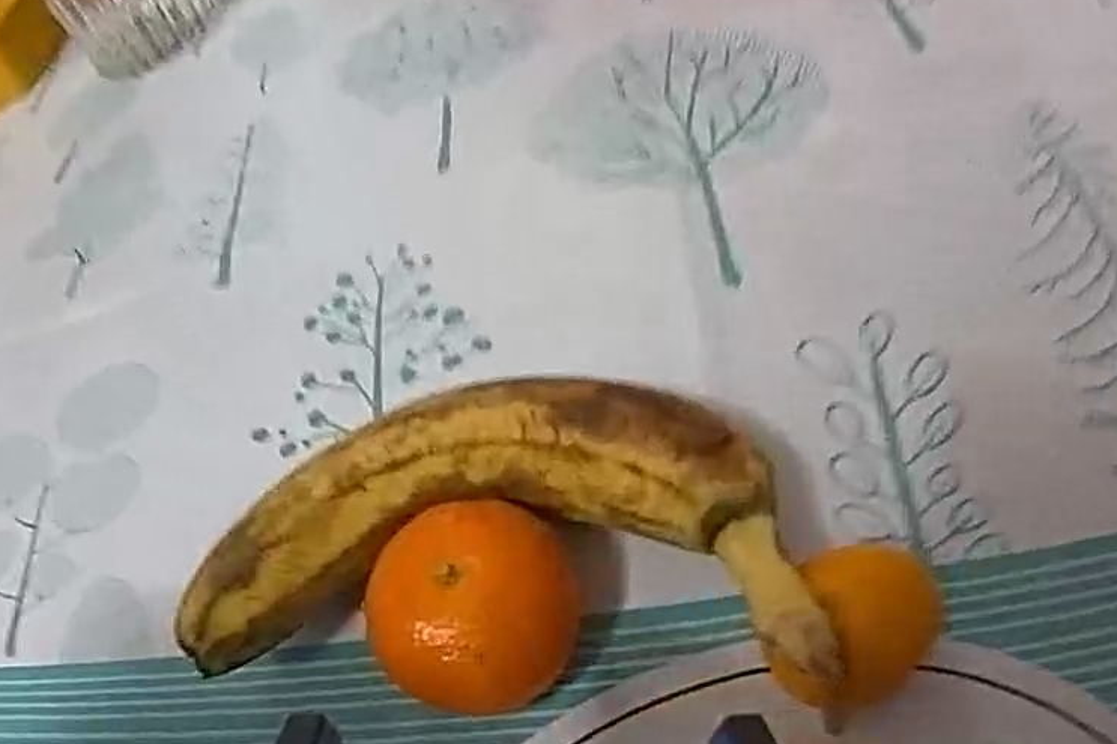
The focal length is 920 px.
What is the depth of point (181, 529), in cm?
25.0
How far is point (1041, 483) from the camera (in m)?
0.187
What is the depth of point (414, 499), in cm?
20.0
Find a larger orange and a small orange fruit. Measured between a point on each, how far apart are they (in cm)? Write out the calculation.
Larger orange: pixel (471, 603), depth ≈ 17.7 cm
Small orange fruit: pixel (874, 620), depth ≈ 15.9 cm
Offset across the image ≈ 7.4 cm
Depth offset = 17.7 - 15.9 = 1.8 cm
Straight-line distance = sqrt(offset across the image^2 + depth offset^2) = sqrt(7.4^2 + 1.8^2) = 7.6 cm
